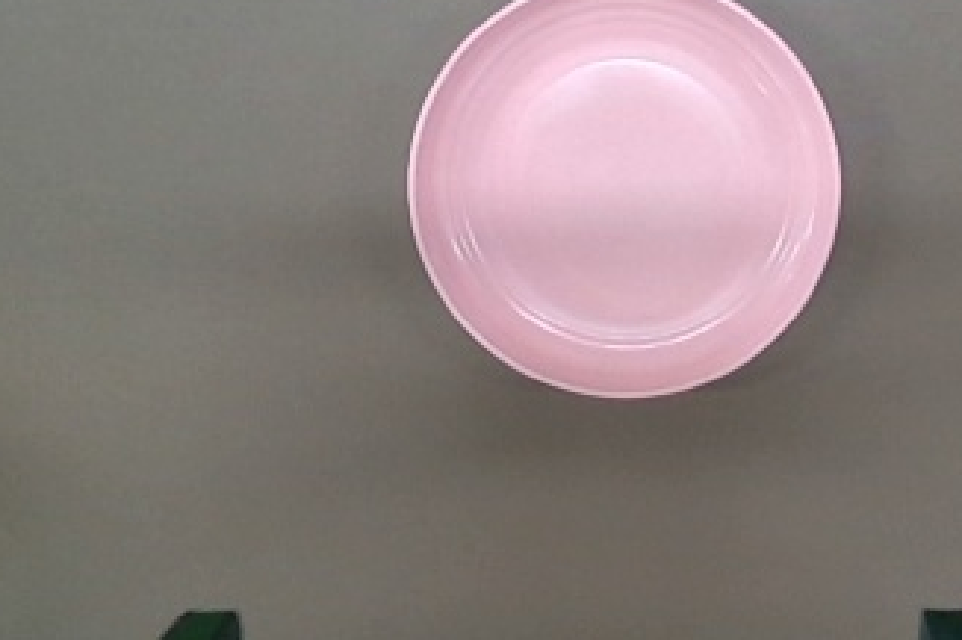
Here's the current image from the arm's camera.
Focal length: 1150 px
the pink plate z distance from camera (cm) = 54.1
the pink plate measured width (cm) = 19.7
